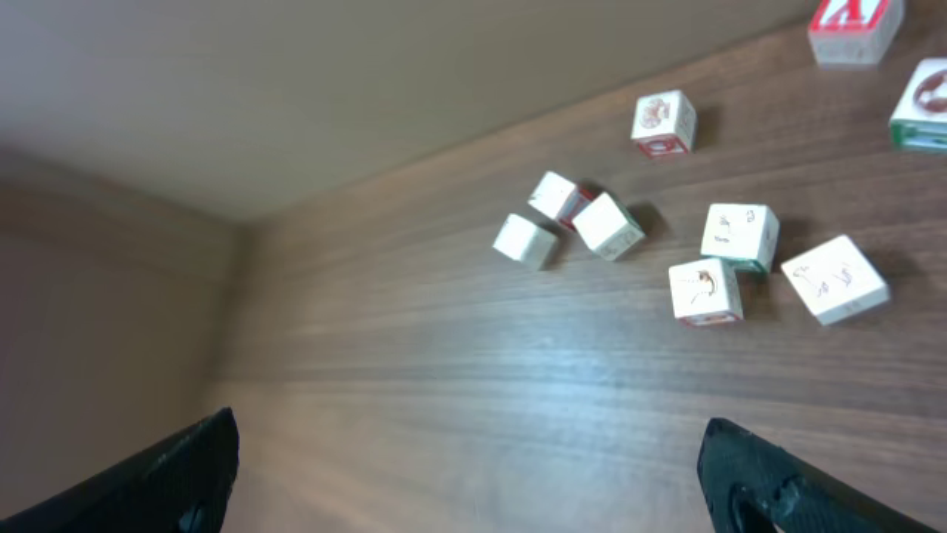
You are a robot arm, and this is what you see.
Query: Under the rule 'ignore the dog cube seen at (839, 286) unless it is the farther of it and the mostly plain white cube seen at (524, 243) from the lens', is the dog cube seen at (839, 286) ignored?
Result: yes
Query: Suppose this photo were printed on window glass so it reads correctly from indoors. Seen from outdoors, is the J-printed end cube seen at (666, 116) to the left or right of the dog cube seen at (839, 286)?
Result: right
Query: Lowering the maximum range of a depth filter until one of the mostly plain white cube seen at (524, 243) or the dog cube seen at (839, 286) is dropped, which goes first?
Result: the mostly plain white cube
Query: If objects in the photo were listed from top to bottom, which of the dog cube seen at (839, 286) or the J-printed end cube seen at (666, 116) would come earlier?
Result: the J-printed end cube
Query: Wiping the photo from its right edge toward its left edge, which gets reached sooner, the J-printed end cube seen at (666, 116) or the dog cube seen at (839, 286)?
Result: the dog cube
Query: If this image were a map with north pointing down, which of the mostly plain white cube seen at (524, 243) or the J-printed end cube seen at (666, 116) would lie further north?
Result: the mostly plain white cube
